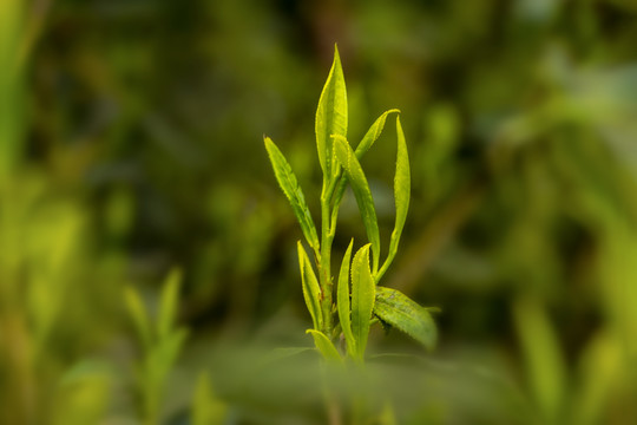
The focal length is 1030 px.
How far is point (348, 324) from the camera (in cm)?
26.2
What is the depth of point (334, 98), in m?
0.27
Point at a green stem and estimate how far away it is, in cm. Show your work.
Pixel: (326, 262)
Edge pixels: (324, 177), (328, 337)
Span in the image = sqrt((328 - 324)**2 + (337 - 177)**2) = 160 px
Actual span ~ 4.1 cm
Depth = focal length * actual span / span in the image = 1030 * 4.1 / 160 = 26.4 cm
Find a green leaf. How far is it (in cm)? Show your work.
Pixel: (399, 197)
Edge pixels: (376, 281), (399, 117)
Span in the image = sqrt((399 - 376)**2 + (281 - 117)**2) = 166 px
Actual span ~ 4.2 cm
Depth = focal length * actual span / span in the image = 1030 * 4.2 / 166 = 26.1 cm
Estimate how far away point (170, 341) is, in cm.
35.2
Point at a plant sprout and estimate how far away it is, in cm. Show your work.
Pixel: (368, 256)
Edge pixels: (335, 46), (363, 358)
Span in the image = sqrt((363 - 335)**2 + (358 - 46)**2) = 313 px
Actual span ~ 8.1 cm
Depth = focal length * actual span / span in the image = 1030 * 8.1 / 313 = 26.7 cm
